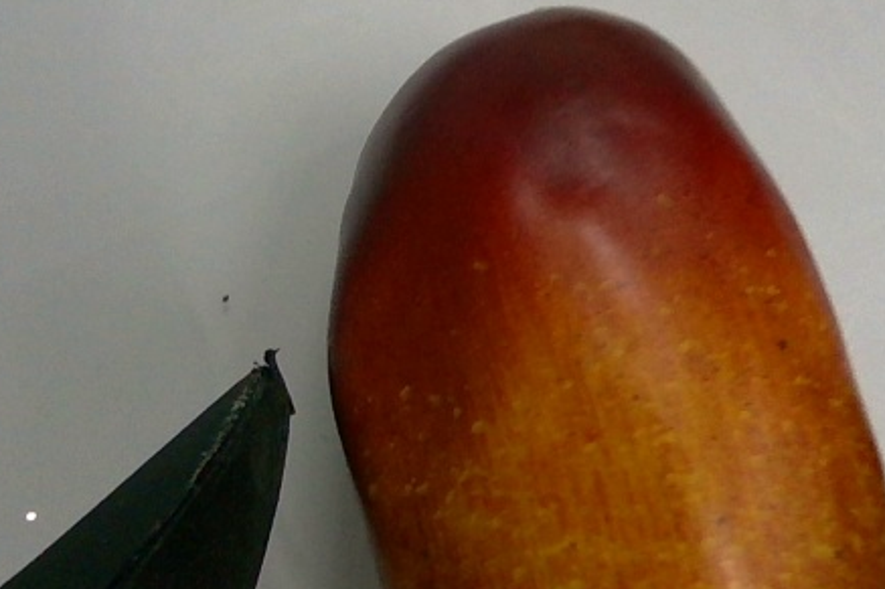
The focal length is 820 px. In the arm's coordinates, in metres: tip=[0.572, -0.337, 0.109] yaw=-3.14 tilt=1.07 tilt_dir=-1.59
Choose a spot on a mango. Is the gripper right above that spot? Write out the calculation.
Mango: at (602, 389)
Spot straight below the gripper: (610, 386)
Gap right in the image ≈ -0.003 m
Gap up in the image ≈ -0.008 m
Image right, in the arm's axes = (cos(yaw), sin(yaw)) = (cos(-3.14), sin(-3.14)) = (-1.000, -0.002)
Image up, in the arm's axes = (-sin(yaw), cos(yaw)) = (0.002, -1.000)
Move = gap right × image right + gap up × image up = -0.003 × (-1.000, -0.002) + (-0.008) × (0.002, -1.000) = (0.003, 0.008) m
New position = tip + move = (0.572, -0.337) + (0.003, 0.008) = (0.575, -0.329) m
Length of the move = √(0.003² + 0.008²) = 0.009 m
Lined up (within 0.02 m)? 0.009 < 0.02, so yes
